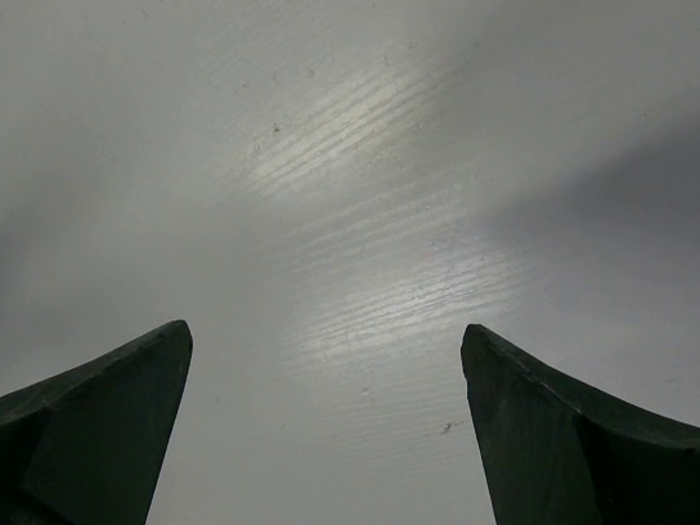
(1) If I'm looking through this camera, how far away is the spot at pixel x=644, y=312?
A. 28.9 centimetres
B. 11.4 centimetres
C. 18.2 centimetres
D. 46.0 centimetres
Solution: C.
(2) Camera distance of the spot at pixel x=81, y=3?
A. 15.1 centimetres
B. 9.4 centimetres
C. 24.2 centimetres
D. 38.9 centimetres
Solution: C.
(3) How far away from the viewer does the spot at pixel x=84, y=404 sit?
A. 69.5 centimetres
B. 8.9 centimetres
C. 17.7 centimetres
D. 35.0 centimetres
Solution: B.
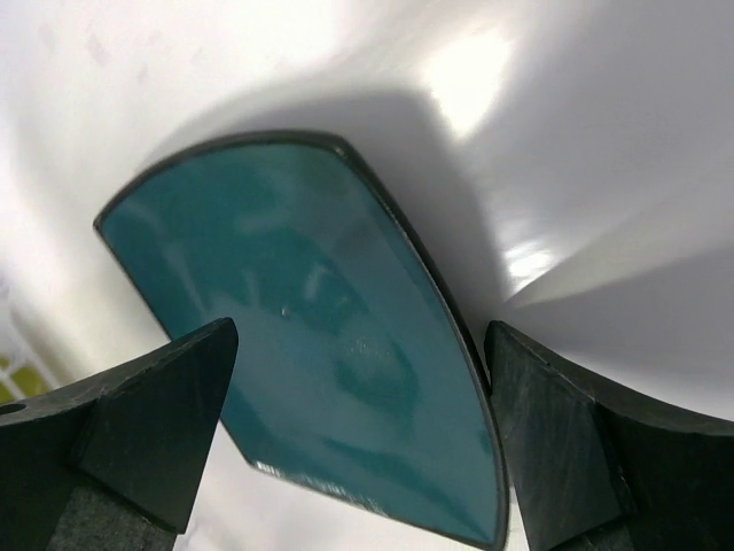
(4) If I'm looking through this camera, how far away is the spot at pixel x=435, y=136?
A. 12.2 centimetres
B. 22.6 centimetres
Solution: A.
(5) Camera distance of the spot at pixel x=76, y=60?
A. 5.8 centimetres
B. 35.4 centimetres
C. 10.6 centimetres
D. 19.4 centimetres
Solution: D.
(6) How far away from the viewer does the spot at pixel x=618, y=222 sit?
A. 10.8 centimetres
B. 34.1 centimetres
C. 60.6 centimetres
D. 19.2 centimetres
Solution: A.
